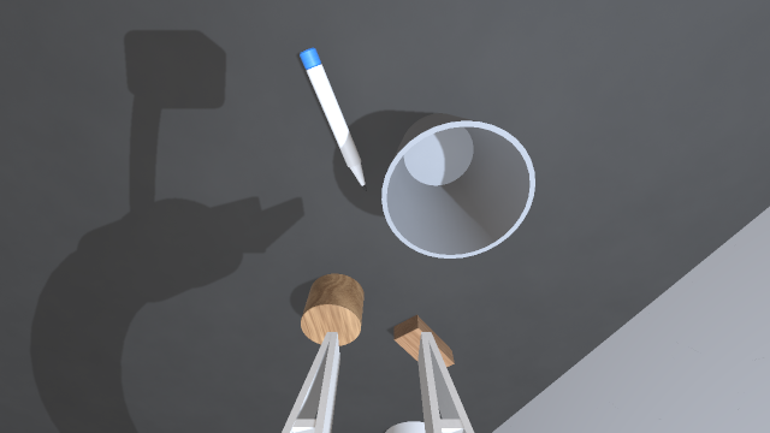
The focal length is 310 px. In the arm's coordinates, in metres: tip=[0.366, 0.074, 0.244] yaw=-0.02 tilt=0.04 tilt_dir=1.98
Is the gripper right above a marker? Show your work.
Marker: pixel (332, 112)
Spot straight below the gripper: (384, 171)
Gap right in the picture ≈ -0.039 m
Gap up in the picture ≈ 0.050 m
Picture right, in the arm's axes = (cos(yaw), sin(yaw)) = (cos(-0.02), sin(-0.02)) = (1.000, -0.020)
Picture up, in the arm's axes = (-sin(yaw), cos(yaw)) = (0.020, 1.000)
Move = gap right · picture right + gap up · picture up = -0.039 · (1.000, -0.020) + 0.050 · (0.020, 1.000) = (-0.038, 0.051) m
Goal = tip + move = (0.366, 0.074) + (-0.038, 0.051) = (0.328, 0.125) m
Distance to move = √((-0.038)² + 0.051²) = 0.064 m
Lined up (within 0.02 m)? 0.064 ≥ 0.02, so no
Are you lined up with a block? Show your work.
Block: pixel (412, 336)
Spot straight below the gripper: (384, 171)
Gap right in the picture ≈ 0.033 m
Gap up in the picture ≈ -0.181 m
Picture right, in the arm's axes = (cos(yaw), sin(yaw)) = (cos(-0.02), sin(-0.02)) = (1.000, -0.020)
Picture up, in the arm's axes = (-sin(yaw), cos(yaw)) = (0.020, 1.000)
Move = gap right · picture right + gap up · picture up = 0.033 · (1.000, -0.020) + (-0.181) · (0.020, 1.000) = (0.029, -0.182) m
Goal = tip + move = (0.366, 0.074) + (0.029, -0.182) = (0.395, -0.108) m
Distance to move = √(0.029² + (-0.182)²) = 0.184 m
Lined up (within 0.02 m)? 0.184 ≥ 0.02, so no
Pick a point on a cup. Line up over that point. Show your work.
Cup: pixel (456, 187)
Spot straight below the gripper: (384, 171)
Gap right in the picture ≈ 0.059 m
Gap up in the picture ≈ -0.008 m
Picture right, in the arm's axes = (cos(yaw), sin(yaw)) = (cos(-0.02), sin(-0.02)) = (1.000, -0.020)
Picture up, in the arm's axes = (-sin(yaw), cos(yaw)) = (0.020, 1.000)
Move = gap right · picture right + gap up · picture up = 0.059 · (1.000, -0.020) + (-0.008) · (0.020, 1.000) = (0.059, -0.009) m
Goal = tip + move = (0.366, 0.074) + (0.059, -0.009) = (0.425, 0.065) m
Distance to move = √(0.059² + (-0.009)²) = 0.060 m
Lined up to begin with (within 0.02 m)? 0.060 ≥ 0.02, so no
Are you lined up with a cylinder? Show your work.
Cylinder: pixel (333, 309)
Spot straight below the gripper: (384, 171)
Gap right in the picture ≈ -0.045 m
Gap up in the picture ≈ -0.119 m
Picture right, in the arm's axes = (cos(yaw), sin(yaw)) = (cos(-0.02), sin(-0.02)) = (1.000, -0.020)
Picture up, in the arm's axes = (-sin(yaw), cos(yaw)) = (0.020, 1.000)
Move = gap right · picture right + gap up · picture up = -0.045 · (1.000, -0.020) + (-0.119) · (0.020, 1.000) = (-0.047, -0.118) m
Goal = tip + move = (0.366, 0.074) + (-0.047, -0.118) = (0.319, -0.044) m
Distance to move = √((-0.047)² + (-0.118)²) = 0.127 m
Lined up (within 0.02 m)? 0.127 ≥ 0.02, so no
